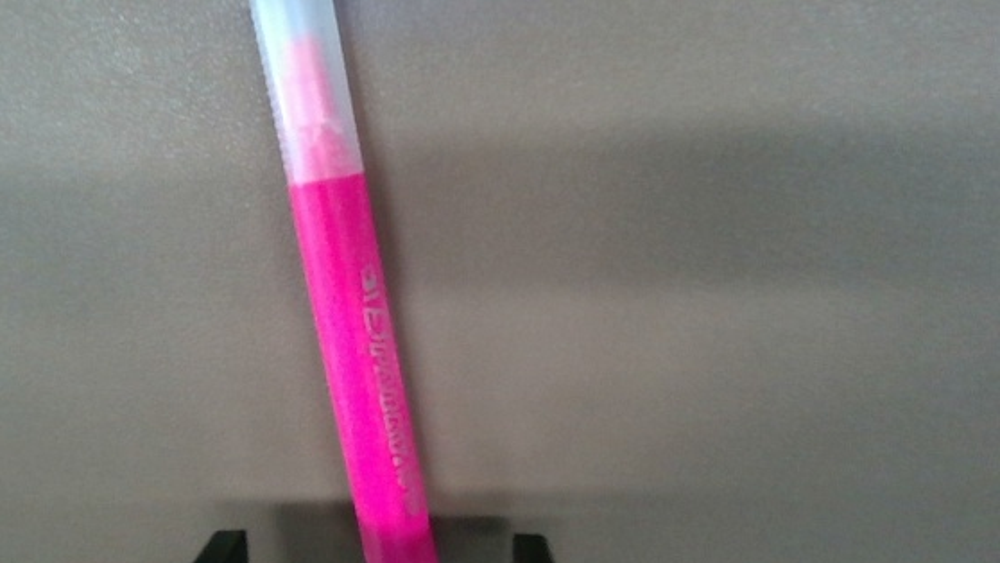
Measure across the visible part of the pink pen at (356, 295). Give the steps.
Real span ~ 1.5 cm
Endpoints: (312, 304), (386, 290)
Span in pixels = sqrt((386 - 312)**2 + (304 - 290)**2) = 75 px
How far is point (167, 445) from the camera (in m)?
0.160
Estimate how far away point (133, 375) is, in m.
0.156
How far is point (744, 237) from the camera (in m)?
0.138
